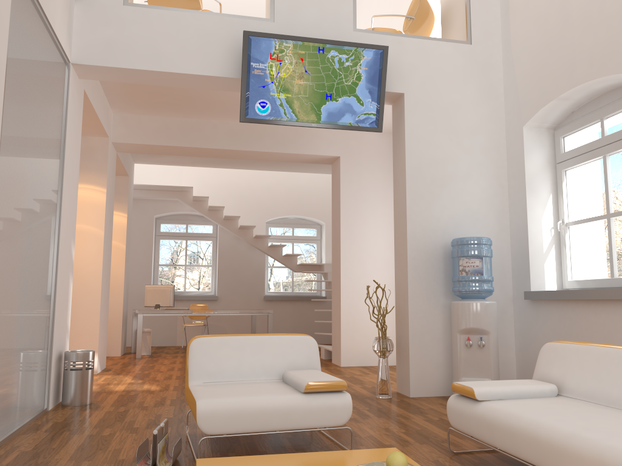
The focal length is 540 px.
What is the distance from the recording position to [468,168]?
550 centimetres

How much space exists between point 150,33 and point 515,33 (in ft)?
11.9

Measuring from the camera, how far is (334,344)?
7827 millimetres

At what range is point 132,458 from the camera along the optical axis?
308 centimetres

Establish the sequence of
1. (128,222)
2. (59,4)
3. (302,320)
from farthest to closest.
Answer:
1. (302,320)
2. (128,222)
3. (59,4)

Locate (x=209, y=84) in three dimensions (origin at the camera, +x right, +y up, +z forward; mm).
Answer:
(-983, 1450, 5238)

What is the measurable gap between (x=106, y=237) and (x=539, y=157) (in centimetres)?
526

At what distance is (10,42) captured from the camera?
10.8 ft

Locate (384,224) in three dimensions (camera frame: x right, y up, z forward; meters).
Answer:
(1.06, 0.12, 7.84)

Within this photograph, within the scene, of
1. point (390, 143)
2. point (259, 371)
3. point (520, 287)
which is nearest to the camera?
point (259, 371)

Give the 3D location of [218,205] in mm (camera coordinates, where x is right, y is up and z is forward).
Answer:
(-1933, 568, 11314)

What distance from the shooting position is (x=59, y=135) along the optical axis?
4.54m

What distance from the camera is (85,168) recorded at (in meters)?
6.86

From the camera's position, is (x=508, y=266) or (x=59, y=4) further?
(x=508, y=266)

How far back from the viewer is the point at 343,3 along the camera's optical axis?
5427 mm

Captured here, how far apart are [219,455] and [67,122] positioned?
3206 mm

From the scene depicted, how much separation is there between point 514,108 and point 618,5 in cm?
146

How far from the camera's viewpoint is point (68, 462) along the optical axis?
300 cm

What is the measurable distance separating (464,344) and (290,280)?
29.2 feet

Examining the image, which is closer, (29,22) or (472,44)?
(29,22)

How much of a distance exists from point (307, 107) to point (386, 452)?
3354mm

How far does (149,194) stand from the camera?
1038 cm

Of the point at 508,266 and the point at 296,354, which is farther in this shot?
the point at 508,266
